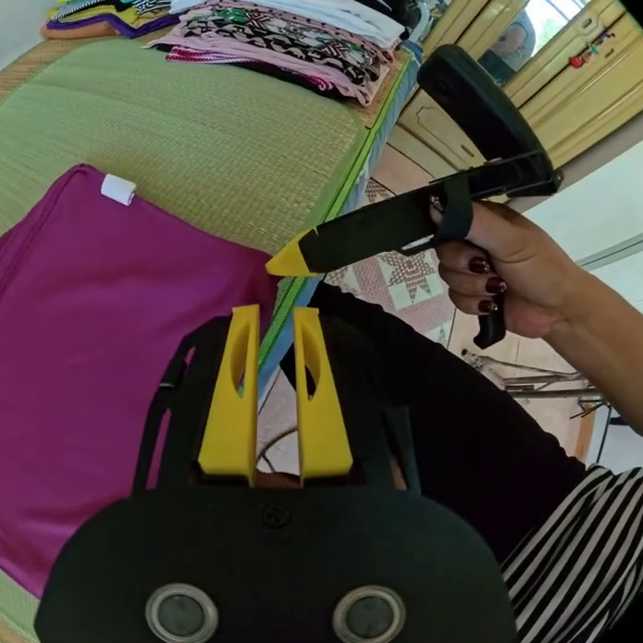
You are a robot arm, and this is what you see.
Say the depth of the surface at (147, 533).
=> approximately 36 mm
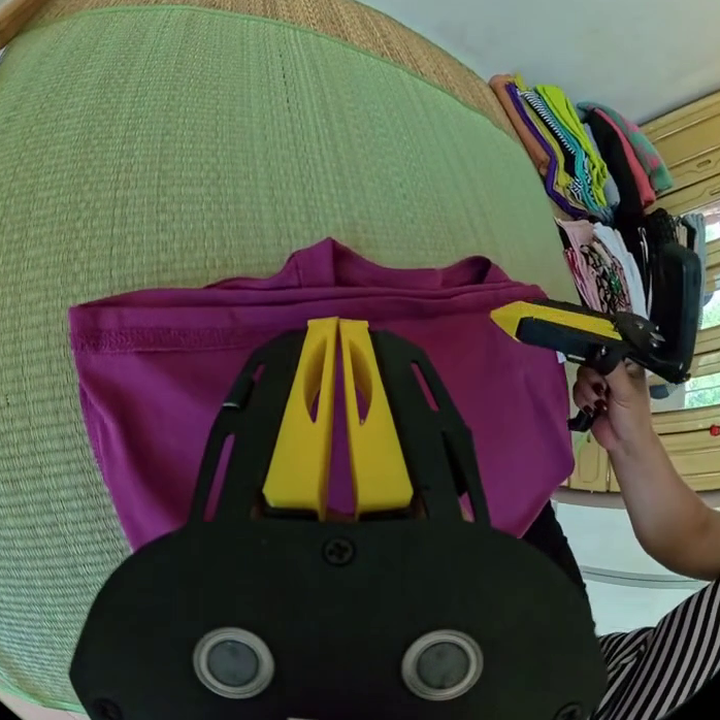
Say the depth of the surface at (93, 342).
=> approximately 131 mm
